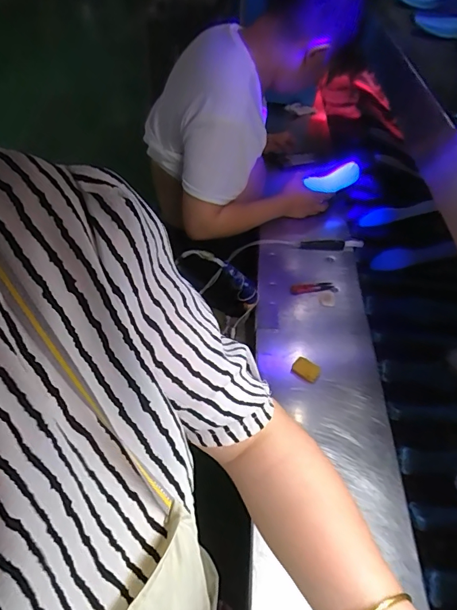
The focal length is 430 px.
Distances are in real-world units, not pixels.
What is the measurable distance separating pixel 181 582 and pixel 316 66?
1075 mm

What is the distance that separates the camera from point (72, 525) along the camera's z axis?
0.197 m

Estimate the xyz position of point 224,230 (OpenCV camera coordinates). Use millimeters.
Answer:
(-10, -193, 1115)

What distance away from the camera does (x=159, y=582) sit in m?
0.223

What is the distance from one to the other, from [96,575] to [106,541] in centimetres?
1.5

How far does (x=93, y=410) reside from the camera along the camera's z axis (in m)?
0.224

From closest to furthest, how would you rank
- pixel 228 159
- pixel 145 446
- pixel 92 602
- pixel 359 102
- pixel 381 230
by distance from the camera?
pixel 92 602 → pixel 145 446 → pixel 228 159 → pixel 381 230 → pixel 359 102

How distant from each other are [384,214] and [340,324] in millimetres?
517

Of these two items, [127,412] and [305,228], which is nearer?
[127,412]

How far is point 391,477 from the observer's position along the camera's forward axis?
702 mm

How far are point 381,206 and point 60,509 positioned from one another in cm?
132.2

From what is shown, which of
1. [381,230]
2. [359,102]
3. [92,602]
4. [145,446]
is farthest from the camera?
[359,102]

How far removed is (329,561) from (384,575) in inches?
1.43

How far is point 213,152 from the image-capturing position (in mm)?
996

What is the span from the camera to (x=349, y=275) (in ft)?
3.508

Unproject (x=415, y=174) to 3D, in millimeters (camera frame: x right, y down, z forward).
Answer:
(585, -409, 1352)

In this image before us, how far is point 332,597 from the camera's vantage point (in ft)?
0.935

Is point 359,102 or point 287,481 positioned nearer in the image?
point 287,481

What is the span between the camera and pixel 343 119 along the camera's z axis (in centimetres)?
199.5

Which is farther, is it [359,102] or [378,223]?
[359,102]

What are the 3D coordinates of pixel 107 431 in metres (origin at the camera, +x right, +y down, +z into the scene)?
(-0.065, 0.067, 0.230)

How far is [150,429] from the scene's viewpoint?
0.243 m

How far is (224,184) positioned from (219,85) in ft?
0.737
